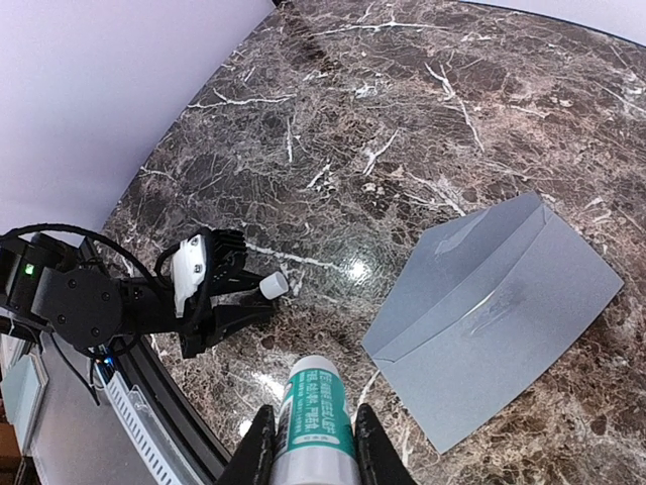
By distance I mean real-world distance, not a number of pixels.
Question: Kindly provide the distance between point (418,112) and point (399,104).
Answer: I get 3.0 cm.

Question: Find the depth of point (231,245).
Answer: The depth is 26.3 cm.

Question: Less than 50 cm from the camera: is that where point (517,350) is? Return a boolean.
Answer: true

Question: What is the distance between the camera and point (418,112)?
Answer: Looks like 38.6 cm.

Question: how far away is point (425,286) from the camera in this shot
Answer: About 29.8 cm.

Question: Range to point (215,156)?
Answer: About 53.1 cm from the camera.

